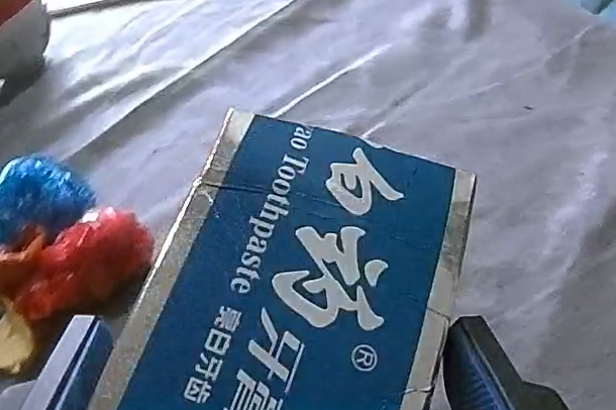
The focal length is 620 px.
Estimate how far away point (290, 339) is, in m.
0.102
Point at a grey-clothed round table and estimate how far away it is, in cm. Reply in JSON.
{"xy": [527, 121], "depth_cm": 36.1}
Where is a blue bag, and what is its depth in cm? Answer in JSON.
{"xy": [37, 187], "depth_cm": 37.5}
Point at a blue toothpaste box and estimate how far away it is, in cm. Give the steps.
Location: (285, 343)
Edges: (140, 298), (431, 394)
Apparent span = √((431 − 140)² + (394 − 298)²) = 306 px
Actual span ≈ 5.3 cm
Depth = focal length × actual span / apparent span = 620 × 5.3 / 306 = 10.7 cm
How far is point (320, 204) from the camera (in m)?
0.116
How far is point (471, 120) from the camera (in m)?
0.377
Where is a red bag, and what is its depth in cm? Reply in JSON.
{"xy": [98, 258], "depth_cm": 34.3}
